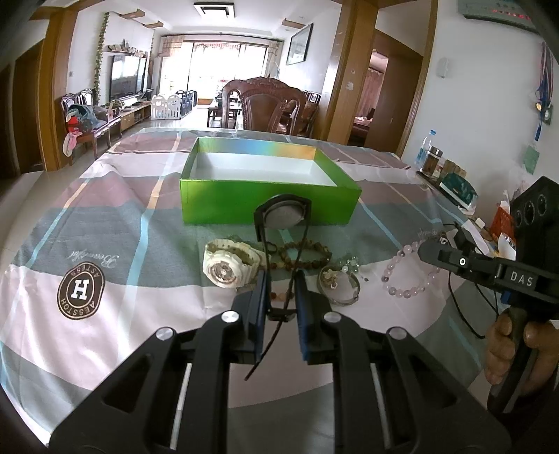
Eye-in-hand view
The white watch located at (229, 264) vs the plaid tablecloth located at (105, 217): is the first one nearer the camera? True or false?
True
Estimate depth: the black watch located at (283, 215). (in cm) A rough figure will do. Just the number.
13
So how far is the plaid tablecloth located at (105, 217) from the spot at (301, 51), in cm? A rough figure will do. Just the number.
432
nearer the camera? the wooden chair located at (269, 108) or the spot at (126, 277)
spot at (126, 277)
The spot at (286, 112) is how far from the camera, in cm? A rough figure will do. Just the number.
106
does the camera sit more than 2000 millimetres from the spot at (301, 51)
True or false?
True
